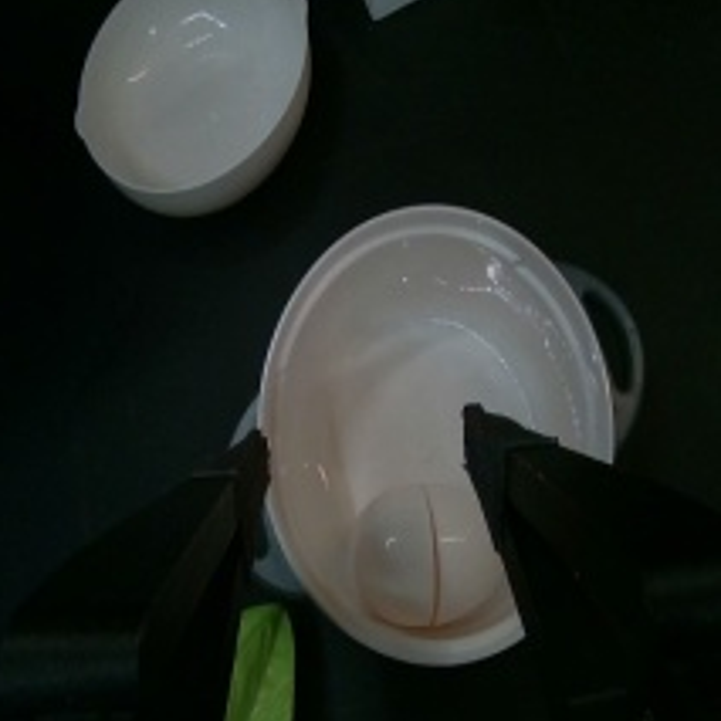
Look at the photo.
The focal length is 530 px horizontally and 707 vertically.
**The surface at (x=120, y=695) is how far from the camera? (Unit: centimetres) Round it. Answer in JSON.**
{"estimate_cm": 7}

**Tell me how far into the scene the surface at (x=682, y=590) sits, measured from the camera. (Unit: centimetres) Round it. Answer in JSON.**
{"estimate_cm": 7}

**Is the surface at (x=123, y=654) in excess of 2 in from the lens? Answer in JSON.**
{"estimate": true}

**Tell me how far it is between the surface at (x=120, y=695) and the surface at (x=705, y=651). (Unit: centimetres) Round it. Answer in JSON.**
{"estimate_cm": 8}

